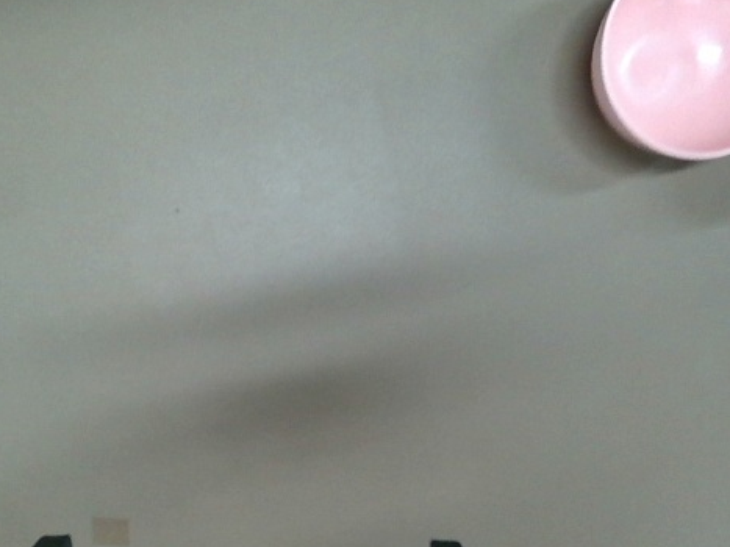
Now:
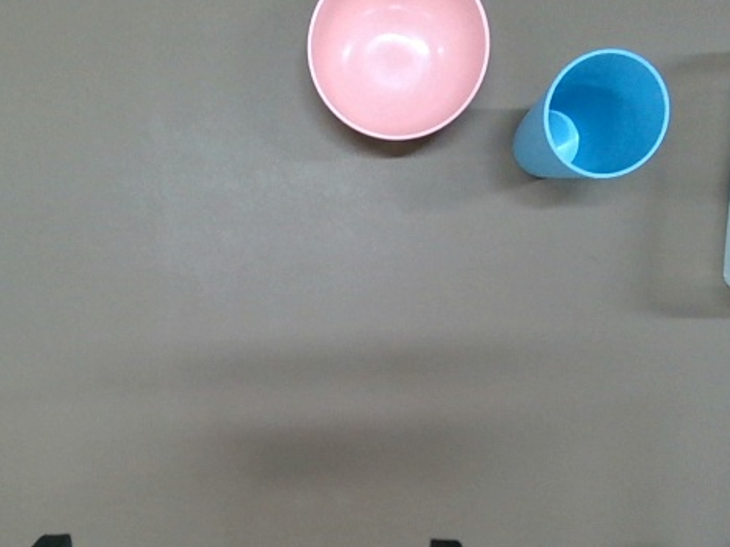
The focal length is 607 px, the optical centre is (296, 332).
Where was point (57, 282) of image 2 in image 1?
[310, 380]
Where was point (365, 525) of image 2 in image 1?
out of view
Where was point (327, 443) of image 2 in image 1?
[636, 498]
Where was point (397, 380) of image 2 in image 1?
[706, 416]
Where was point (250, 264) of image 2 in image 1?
[527, 321]
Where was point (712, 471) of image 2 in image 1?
out of view
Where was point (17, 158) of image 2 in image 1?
[245, 252]
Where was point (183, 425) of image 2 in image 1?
[474, 510]
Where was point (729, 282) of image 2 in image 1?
out of view
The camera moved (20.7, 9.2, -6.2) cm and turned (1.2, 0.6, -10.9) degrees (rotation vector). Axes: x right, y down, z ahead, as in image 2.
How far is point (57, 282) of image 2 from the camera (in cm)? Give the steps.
Match in image 1: (310, 380)
Lens distortion: small
Corrected for the turn = (310, 380) rotated by (-1.2, -0.6, 10.9) degrees = (293, 394)
Disparity in x = 293 - 57 = 236 px
Pixels from centre = 293 - 296 = -3 px
Depth = (focal length · move right - pixels from centre · move ahead) / disparity = (607 · 20.7 - (-3) · (-6.2)) / 236 = (12564.9 - 18.6) / 236 = 12546.3 / 236 = 53.2 cm
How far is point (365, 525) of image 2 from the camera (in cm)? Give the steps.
Match in image 1: out of view, so can't triangulate
Depth by eye ≈ 54.8 cm
